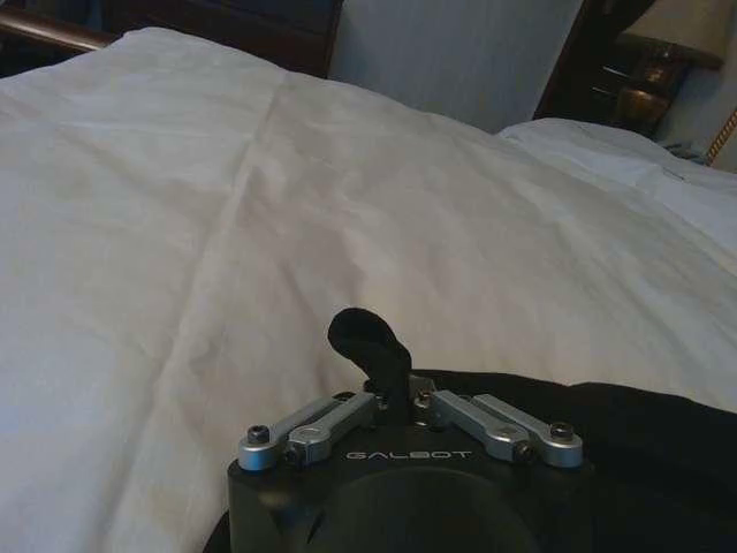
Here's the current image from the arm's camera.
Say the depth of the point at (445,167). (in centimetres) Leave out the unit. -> 65.9
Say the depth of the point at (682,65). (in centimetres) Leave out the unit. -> 199.0
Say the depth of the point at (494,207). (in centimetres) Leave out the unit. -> 55.3
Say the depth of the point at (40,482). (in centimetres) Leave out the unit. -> 13.8
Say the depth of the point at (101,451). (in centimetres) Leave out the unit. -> 14.9
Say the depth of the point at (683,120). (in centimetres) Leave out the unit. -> 209.5
